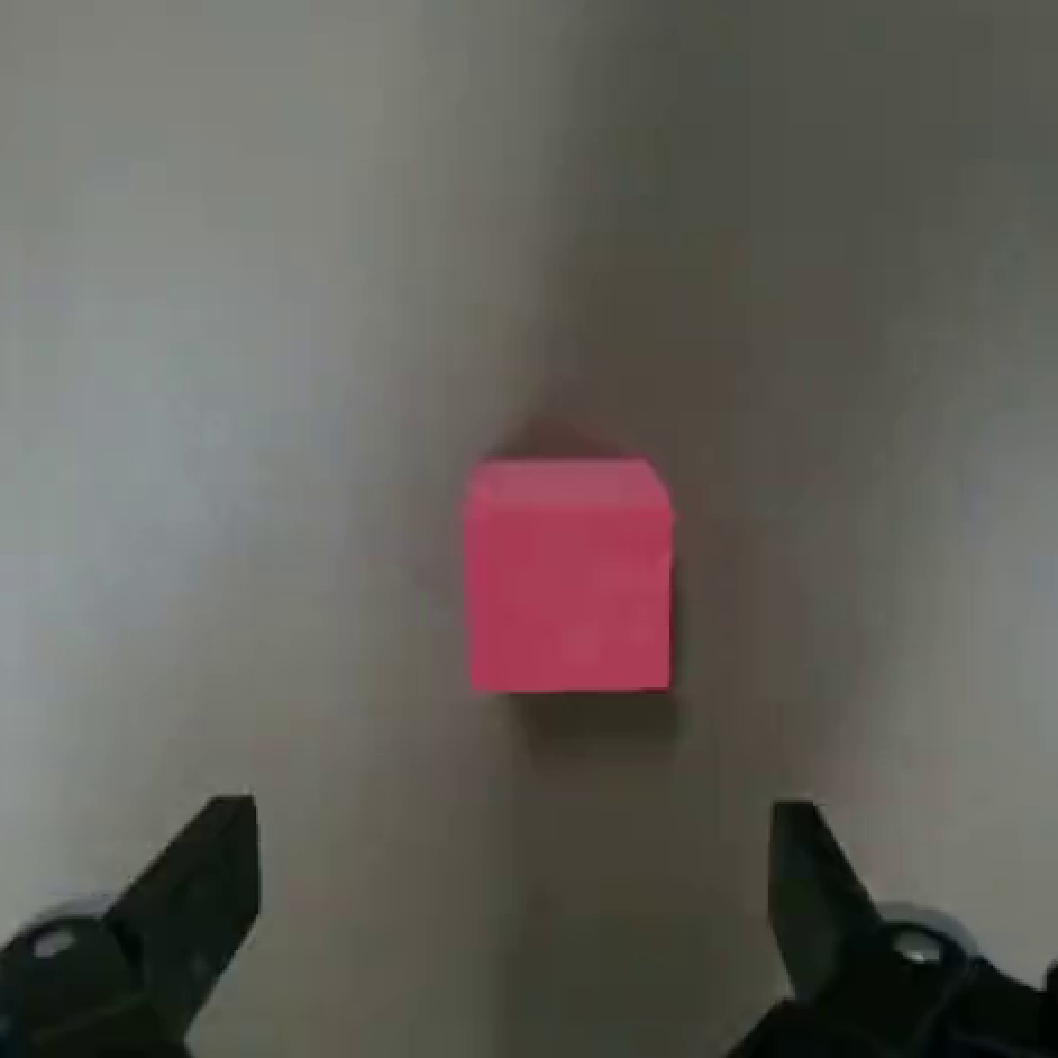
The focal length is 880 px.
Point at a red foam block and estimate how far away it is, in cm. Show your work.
Position in the image: (567, 576)
Endpoints: (461, 563), (675, 563)
Span in the image = 675 − 461 = 214 px
Actual span ≈ 6.1 cm
Depth = focal length × actual span / span in the image = 880 × 6.1 / 214 = 25.1 cm
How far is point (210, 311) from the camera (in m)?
0.285
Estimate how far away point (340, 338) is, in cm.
28.9
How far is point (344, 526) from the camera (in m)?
0.308
